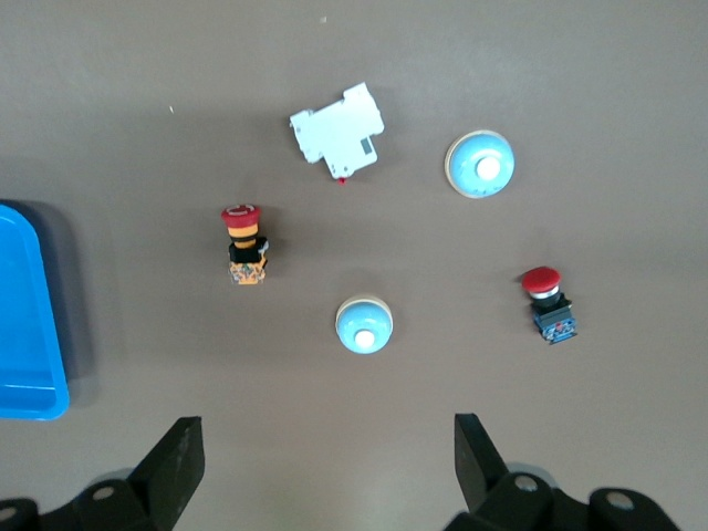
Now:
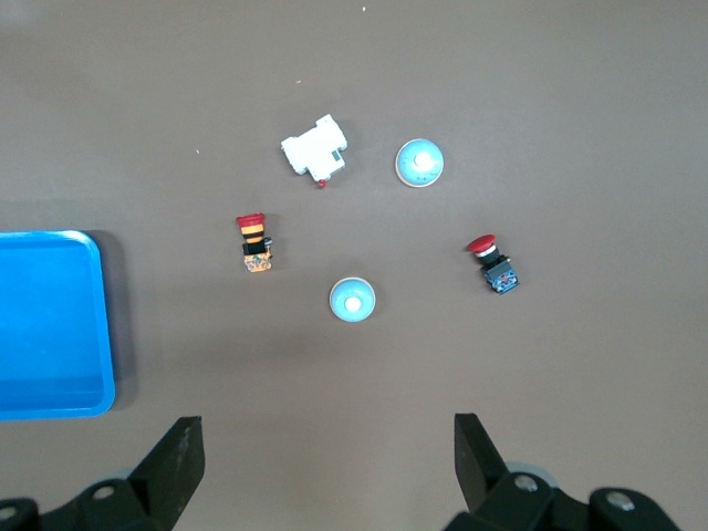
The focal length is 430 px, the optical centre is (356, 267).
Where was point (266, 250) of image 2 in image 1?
[259, 259]
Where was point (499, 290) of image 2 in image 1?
[549, 339]
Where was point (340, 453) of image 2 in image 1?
[328, 475]
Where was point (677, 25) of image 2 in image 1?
out of view
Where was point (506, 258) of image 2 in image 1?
[567, 303]
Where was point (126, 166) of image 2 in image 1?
[70, 117]
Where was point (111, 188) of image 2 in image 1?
[50, 146]
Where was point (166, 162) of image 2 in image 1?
[126, 118]
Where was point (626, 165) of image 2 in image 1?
out of view
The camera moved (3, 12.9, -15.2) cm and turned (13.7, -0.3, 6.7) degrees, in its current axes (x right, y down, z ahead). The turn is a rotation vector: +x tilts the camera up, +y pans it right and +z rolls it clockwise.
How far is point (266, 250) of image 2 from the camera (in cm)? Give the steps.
Same point in image 1: (259, 259)
Lens distortion: small
Corrected for the turn = (259, 259) rotated by (-13.7, 0.3, -6.7) degrees = (265, 375)
Parallax in y = 375 - 250 = 125 px
Pixels from centre = 375 - 267 = 108 px
Depth = (focal length * move down - pixels from centre * move ahead) / parallax = (430 * 12.9 - 108 * (-15.2)) / 125 = (5547 - (-1641.6)) / 125 = 7188.6 / 125 = 57.5 cm
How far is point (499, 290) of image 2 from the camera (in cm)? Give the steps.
Same point in image 1: (549, 339)
Lens distortion: small
Corrected for the turn = (549, 339) rotated by (-13.7, 0.3, -6.7) degrees = (578, 426)
Parallax in y = 426 - 290 = 136 px
Pixels from centre = 426 - 267 = 159 px
Depth = (focal length * move down - pixels from centre * move ahead) / parallax = (430 * 12.9 - 159 * (-15.2)) / 136 = (5547 - (-2416.8)) / 136 = 7963.8 / 136 = 58.6 cm
